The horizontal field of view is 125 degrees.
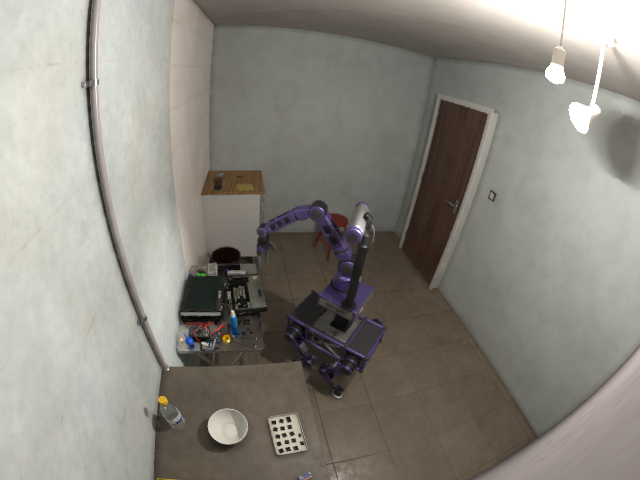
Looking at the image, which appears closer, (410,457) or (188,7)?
(188,7)

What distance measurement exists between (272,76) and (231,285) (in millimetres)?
2224

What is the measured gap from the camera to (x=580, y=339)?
1414 millimetres

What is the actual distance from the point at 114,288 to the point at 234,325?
2.956ft

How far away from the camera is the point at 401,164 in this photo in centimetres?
366.7

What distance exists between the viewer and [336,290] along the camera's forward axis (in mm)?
1688

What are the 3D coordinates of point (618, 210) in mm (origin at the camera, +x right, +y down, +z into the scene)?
(1897, -187, 1163)

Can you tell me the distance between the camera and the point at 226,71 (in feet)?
8.524

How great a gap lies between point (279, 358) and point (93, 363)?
1811 millimetres

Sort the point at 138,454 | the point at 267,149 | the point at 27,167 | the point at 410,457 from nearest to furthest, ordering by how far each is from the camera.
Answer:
the point at 27,167, the point at 138,454, the point at 410,457, the point at 267,149

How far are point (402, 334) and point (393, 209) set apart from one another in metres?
1.986

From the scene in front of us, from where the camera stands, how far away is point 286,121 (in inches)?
120.37

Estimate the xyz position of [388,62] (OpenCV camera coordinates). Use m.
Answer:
(0.788, -2.042, 2.885)

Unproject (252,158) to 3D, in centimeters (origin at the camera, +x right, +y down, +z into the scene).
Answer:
(-77.2, -93.2, 320.5)

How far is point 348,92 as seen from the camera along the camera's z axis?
3012 mm

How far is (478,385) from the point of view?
2089 millimetres

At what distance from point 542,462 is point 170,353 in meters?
1.519

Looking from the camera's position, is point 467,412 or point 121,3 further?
point 467,412

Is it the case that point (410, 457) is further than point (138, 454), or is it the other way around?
point (410, 457)

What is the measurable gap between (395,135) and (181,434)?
3595 millimetres

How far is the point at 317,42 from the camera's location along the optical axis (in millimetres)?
2626

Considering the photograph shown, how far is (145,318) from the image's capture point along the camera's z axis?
913mm

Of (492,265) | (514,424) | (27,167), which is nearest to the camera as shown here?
(27,167)
